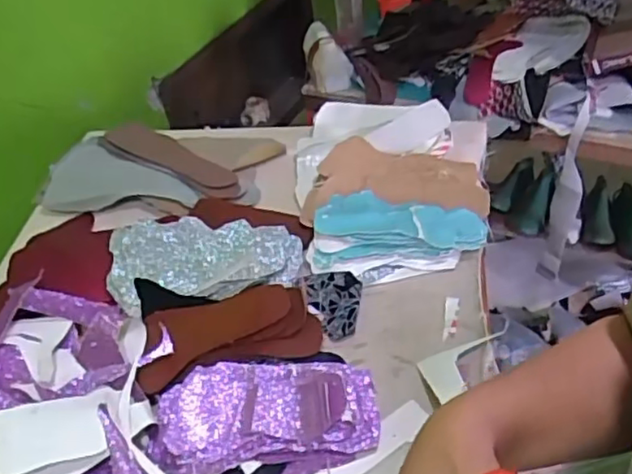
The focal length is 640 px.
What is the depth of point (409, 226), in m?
0.750
